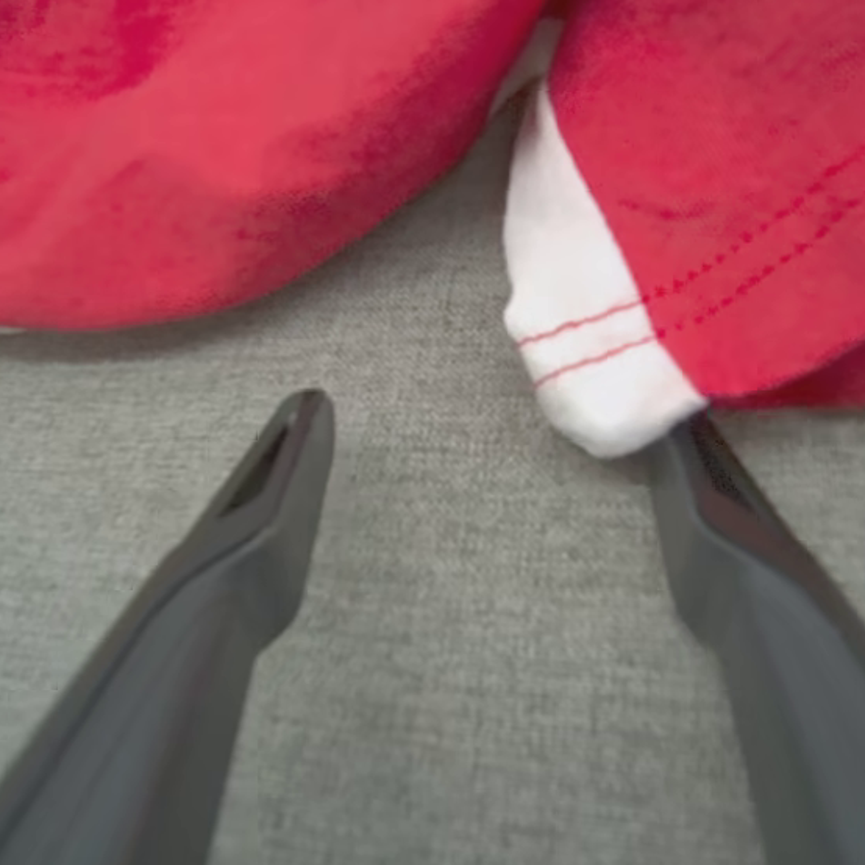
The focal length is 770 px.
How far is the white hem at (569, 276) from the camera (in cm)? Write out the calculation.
Physical size ≈ 1.6 cm
Opposite edges: (505, 309), (620, 251)
Size in the image = √((620 - 505)² + (309 - 251)²) = 129 px
Distance from the camera = focal length · physical size / size in the image = 770 · 1.6 / 129 = 9.6 cm
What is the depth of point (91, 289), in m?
0.126
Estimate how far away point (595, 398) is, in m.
0.092
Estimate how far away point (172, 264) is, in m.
0.122
